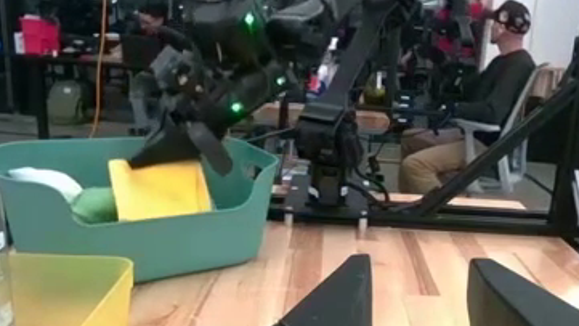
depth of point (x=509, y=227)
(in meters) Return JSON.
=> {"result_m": 0.796}
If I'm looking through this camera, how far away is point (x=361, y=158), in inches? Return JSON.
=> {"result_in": 31.0}
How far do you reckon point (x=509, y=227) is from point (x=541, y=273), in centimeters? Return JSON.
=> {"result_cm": 15.3}
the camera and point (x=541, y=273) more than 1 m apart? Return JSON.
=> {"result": false}
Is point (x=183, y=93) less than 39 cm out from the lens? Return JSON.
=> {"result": false}
